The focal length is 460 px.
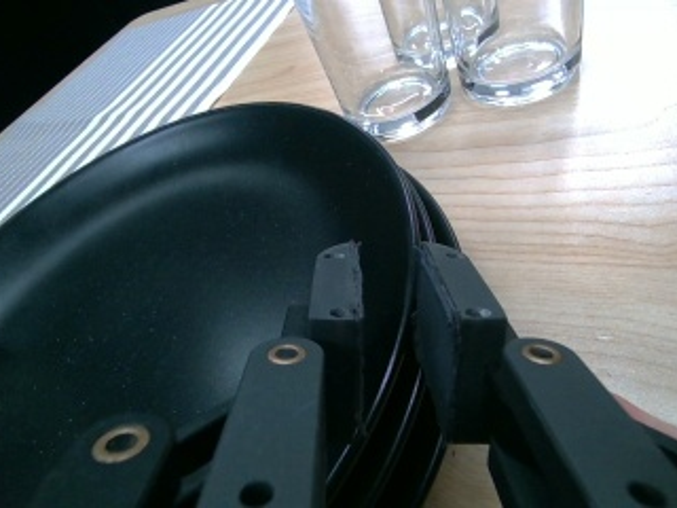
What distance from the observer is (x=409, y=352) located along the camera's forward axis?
0.304 ft

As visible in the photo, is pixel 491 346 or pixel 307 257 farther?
pixel 307 257

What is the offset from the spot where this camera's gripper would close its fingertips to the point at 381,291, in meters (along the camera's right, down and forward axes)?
(0.000, 0.003, 0.007)

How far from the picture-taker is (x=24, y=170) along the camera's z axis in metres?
0.40

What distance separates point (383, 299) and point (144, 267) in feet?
0.41

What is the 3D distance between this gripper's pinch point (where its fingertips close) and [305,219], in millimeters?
71

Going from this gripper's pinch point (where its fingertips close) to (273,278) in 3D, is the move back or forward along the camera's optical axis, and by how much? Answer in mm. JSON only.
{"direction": "forward", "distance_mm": 59}

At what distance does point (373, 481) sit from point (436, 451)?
15 mm

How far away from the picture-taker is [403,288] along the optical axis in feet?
0.34

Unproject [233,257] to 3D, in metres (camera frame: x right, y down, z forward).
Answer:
(-0.042, 0.001, 0.184)

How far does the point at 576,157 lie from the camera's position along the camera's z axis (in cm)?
18.2

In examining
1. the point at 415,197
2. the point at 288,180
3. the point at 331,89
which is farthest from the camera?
the point at 331,89

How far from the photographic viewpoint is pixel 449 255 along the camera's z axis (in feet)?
0.31

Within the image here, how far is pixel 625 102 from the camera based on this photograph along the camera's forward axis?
192 mm

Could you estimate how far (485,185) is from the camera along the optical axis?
19.0 cm

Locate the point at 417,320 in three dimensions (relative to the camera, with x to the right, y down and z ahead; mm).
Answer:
(16, 14, 93)

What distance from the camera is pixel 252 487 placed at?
48 millimetres

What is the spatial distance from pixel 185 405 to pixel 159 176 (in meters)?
0.11

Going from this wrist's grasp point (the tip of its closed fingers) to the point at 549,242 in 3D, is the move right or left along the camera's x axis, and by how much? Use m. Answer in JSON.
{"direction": "right", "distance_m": 0.063}

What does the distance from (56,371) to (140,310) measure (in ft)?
0.12

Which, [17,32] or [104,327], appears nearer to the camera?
[104,327]

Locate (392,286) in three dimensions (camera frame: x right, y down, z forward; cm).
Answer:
(1.4, 0.8, 11.5)

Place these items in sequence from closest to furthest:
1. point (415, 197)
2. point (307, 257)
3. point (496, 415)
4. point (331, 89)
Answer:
point (496, 415)
point (415, 197)
point (307, 257)
point (331, 89)

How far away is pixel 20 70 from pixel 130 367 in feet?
4.26

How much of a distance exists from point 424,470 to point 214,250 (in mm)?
130

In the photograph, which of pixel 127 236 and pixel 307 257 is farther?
pixel 127 236

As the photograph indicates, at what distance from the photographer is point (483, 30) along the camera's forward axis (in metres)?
0.19
